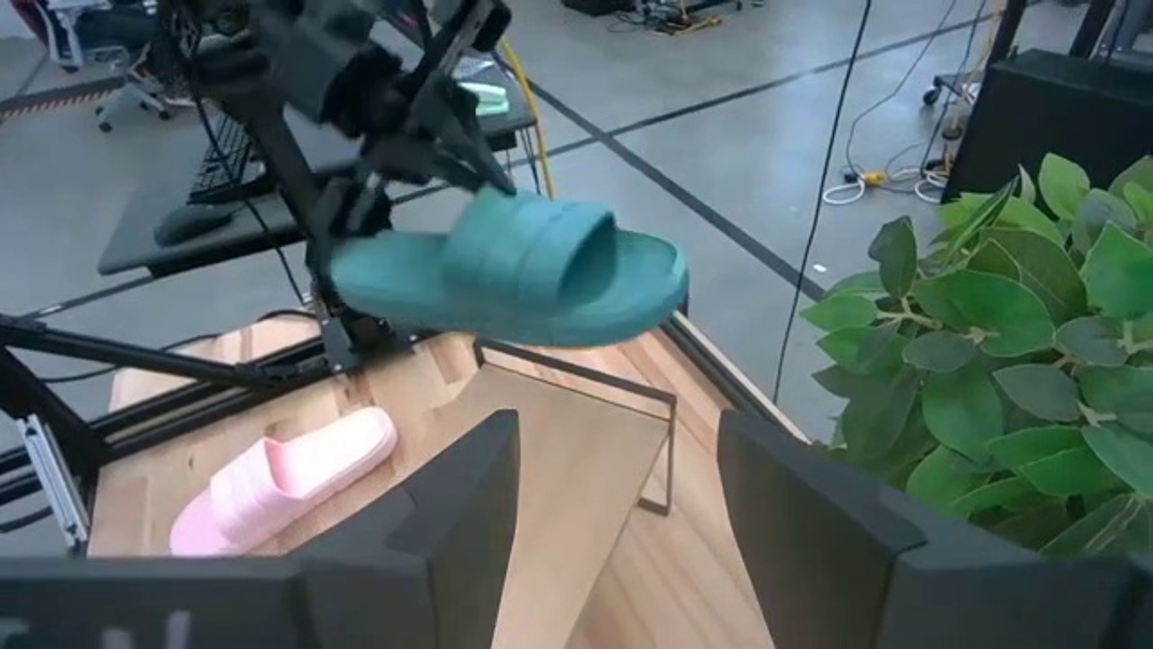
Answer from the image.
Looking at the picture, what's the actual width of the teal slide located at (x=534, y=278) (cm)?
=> 8.9
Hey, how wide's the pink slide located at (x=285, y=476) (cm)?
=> 9.5
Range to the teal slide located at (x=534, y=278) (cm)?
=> 31.4
